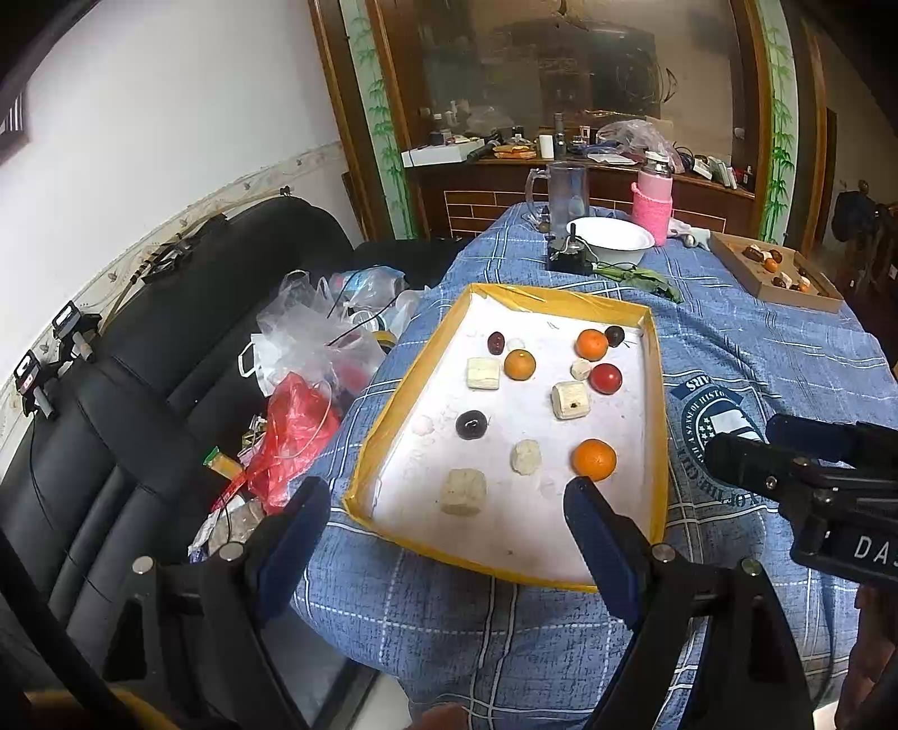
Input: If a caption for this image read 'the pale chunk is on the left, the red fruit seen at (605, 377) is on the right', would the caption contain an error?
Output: No
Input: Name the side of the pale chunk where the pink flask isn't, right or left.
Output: Left
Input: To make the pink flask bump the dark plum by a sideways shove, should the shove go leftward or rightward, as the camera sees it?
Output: Leftward
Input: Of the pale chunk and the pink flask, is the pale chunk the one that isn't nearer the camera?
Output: No
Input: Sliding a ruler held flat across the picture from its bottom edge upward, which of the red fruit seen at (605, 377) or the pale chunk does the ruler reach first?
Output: The pale chunk
